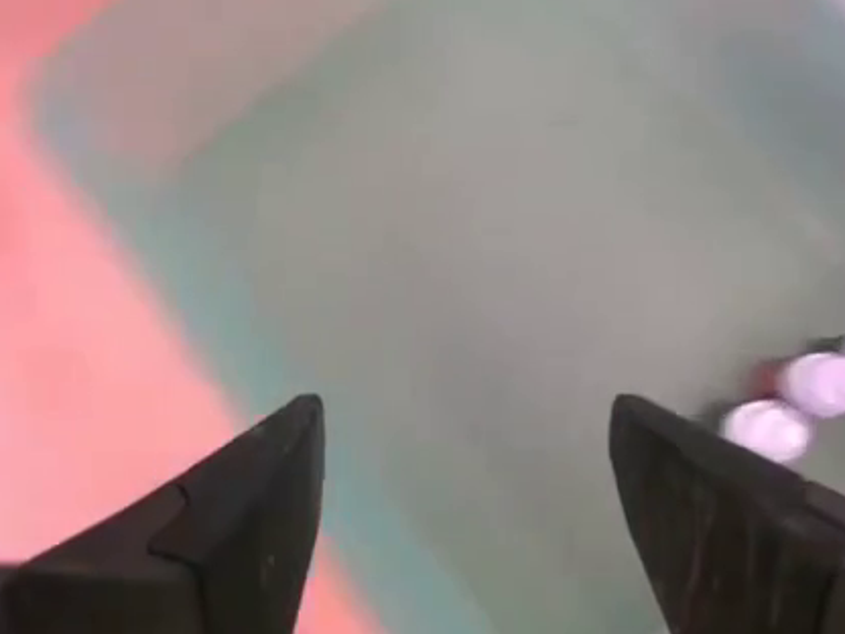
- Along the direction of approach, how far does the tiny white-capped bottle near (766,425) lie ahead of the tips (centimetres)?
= 5.8
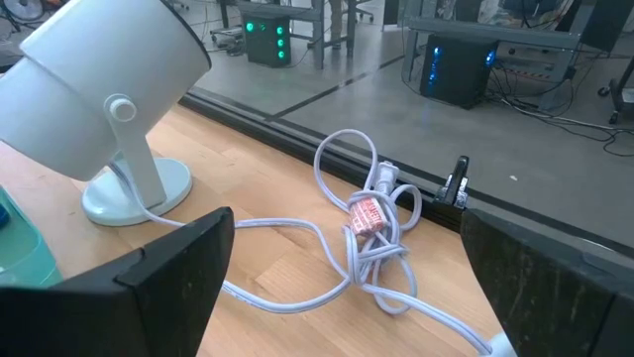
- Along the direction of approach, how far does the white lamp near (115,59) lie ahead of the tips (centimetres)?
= 15.9
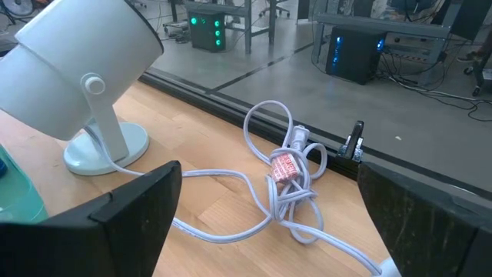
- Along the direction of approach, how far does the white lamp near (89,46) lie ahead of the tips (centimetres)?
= 15.9
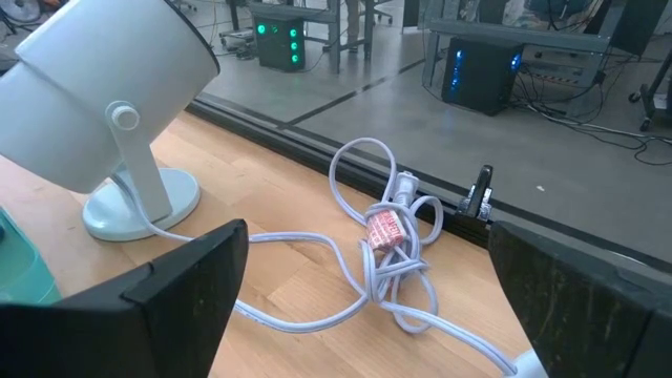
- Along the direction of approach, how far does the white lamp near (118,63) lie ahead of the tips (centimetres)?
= 15.8
